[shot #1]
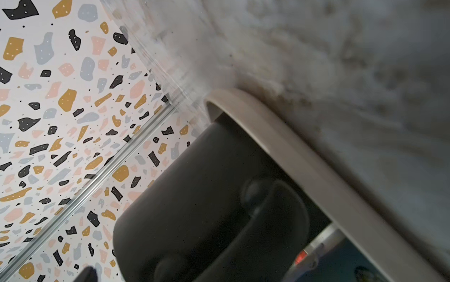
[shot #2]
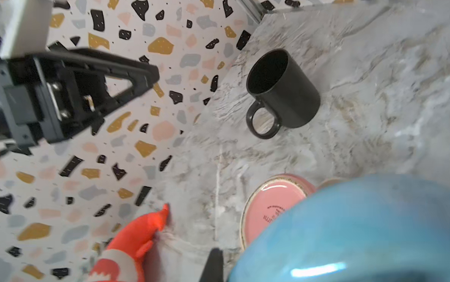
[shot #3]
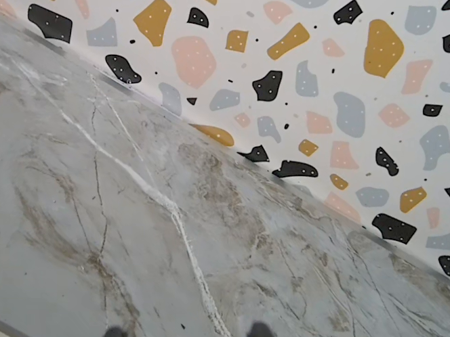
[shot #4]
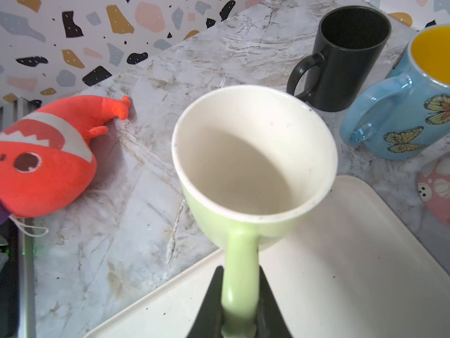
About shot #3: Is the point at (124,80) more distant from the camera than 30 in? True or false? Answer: False.
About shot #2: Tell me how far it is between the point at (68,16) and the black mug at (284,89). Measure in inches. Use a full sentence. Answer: The straight-line distance between the point at (68,16) and the black mug at (284,89) is 19.4 in.
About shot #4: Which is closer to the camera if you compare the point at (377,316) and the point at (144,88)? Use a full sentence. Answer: The point at (377,316) and the point at (144,88) differ in depth, and the closer of them is the point at (377,316).
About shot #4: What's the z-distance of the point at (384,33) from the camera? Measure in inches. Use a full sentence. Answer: Along the camera's viewing axis, the point at (384,33) is 8.3 in out.
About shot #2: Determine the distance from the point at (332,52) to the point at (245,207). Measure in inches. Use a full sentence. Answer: The vector from the point at (332,52) to the point at (245,207) has a length of 12.6 in.
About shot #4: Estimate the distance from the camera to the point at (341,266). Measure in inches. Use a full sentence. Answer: The camera is separated from the point at (341,266) by 7.9 in.
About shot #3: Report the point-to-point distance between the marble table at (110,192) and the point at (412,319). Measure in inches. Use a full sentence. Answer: A string stretched from the marble table at (110,192) to the point at (412,319) would measure 14.0 in.
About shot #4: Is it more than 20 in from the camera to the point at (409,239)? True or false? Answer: False.
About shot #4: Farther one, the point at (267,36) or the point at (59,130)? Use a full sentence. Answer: Looking at the point at (267,36) and the point at (59,130), the one further back is the point at (267,36).
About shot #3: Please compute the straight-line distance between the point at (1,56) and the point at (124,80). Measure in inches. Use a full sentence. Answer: Taking depth into account, the point at (1,56) and the point at (124,80) are 6.0 in apart.
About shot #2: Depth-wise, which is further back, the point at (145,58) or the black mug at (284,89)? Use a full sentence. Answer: For the point at (145,58) versus the black mug at (284,89), the deeper object is the point at (145,58).
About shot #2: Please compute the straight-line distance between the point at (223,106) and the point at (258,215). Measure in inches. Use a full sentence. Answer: The vector from the point at (223,106) to the point at (258,215) has a length of 15.4 in.
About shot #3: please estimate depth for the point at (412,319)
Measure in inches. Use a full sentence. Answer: The camera's distance to the point at (412,319) comes out to 21.6 in.
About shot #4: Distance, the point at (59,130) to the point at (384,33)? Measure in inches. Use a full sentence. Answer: Going straight from the point at (59,130) to the point at (384,33) covers 16.8 in.
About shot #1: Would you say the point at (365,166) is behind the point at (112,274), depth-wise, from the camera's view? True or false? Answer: False.
